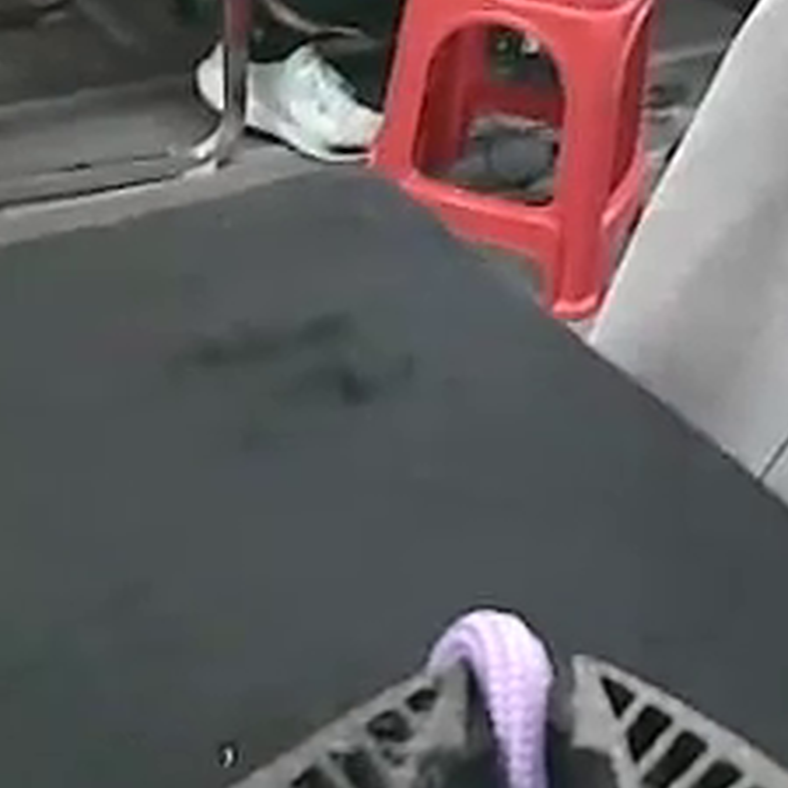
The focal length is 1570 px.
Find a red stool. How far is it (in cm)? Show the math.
Pixel: (586, 1)
Opposite edges: (394, 73), (644, 127)
Apparent size = sqrt((644 - 394)**2 + (127 - 73)**2) = 256 px
True size ~ 31.8 cm
Distance = focal length * true size / apparent size = 1570 * 31.8 / 256 = 195.0 cm
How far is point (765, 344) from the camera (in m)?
0.81
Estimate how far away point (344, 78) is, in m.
2.30
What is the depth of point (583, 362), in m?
0.76
